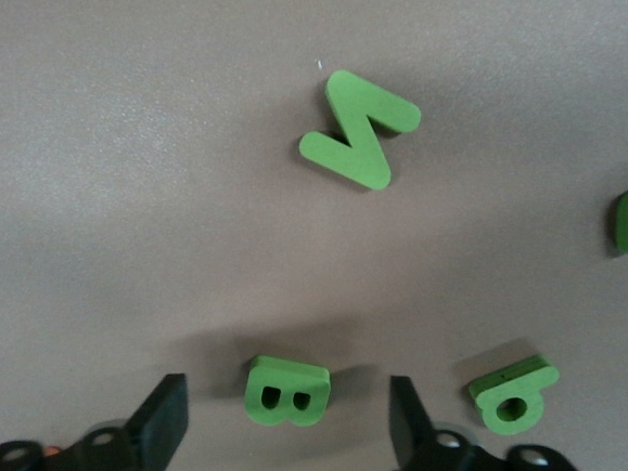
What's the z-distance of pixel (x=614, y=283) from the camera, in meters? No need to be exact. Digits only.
0.16
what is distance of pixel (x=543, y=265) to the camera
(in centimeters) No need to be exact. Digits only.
15
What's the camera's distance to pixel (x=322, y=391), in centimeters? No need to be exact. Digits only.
16
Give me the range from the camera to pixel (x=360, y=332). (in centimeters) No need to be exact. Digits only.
16
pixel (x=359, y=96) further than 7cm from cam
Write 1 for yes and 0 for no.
1
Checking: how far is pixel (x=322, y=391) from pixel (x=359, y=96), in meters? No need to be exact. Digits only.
0.11
